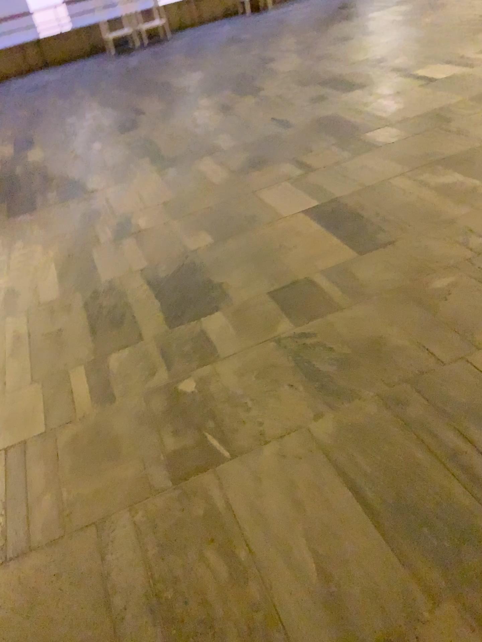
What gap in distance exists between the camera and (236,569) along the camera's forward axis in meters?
1.29

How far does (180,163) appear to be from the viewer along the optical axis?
3.89m

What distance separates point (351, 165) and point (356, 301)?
1425mm

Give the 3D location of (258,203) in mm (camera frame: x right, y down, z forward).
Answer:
(107, -631, 3025)

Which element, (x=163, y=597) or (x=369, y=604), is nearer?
(x=369, y=604)

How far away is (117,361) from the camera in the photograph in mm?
2080

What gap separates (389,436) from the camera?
59.9 inches

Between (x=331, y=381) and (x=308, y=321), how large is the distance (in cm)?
35

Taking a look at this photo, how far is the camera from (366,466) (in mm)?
1454

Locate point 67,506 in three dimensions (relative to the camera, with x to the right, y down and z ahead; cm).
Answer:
(-50, 56, 155)

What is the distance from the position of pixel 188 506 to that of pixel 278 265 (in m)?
1.26

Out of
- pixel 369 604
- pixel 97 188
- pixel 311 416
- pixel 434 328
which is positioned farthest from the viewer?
pixel 97 188

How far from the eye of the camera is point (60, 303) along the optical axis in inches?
100

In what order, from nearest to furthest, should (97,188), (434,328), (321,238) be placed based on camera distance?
(434,328)
(321,238)
(97,188)

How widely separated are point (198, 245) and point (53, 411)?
118cm

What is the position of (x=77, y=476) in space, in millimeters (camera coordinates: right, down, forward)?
(-500, 502, 1646)

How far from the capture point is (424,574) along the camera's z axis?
1192 mm

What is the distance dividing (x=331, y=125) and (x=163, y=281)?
2144 mm

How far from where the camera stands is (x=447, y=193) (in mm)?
2650

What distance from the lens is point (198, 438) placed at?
166cm

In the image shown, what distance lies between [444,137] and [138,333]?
2302 mm

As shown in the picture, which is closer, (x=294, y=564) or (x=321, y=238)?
(x=294, y=564)

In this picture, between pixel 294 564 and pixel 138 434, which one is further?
pixel 138 434
